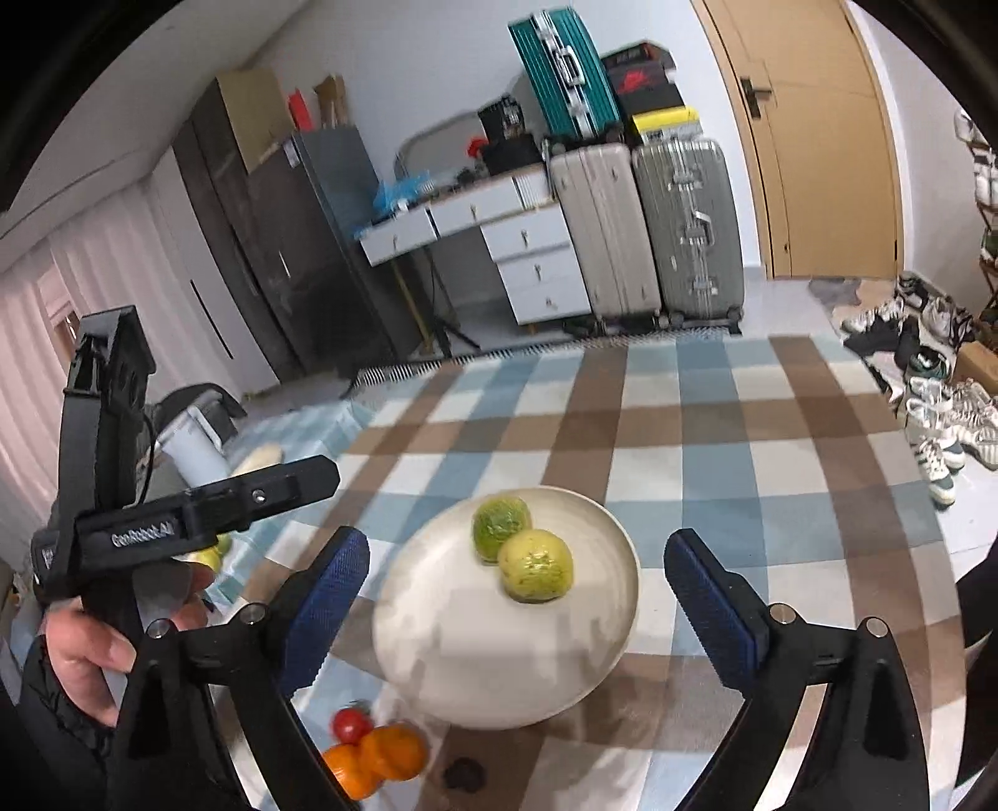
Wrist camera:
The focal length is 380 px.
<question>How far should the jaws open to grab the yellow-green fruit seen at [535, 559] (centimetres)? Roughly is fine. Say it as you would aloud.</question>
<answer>Five centimetres.</answer>
